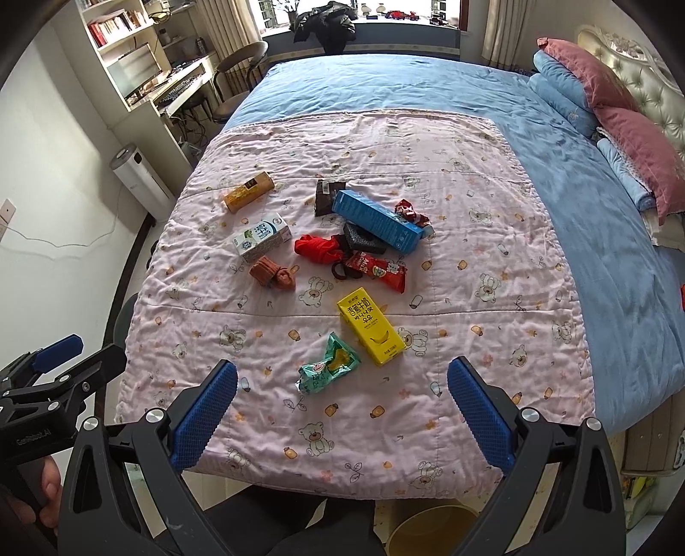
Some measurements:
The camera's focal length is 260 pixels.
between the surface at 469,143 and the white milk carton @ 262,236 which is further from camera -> the surface at 469,143
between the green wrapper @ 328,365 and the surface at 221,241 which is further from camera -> the surface at 221,241
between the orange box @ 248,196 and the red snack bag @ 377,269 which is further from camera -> the orange box
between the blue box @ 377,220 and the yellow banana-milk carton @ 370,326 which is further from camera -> the blue box
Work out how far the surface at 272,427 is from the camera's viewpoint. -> 377 millimetres
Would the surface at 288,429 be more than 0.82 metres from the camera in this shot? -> no
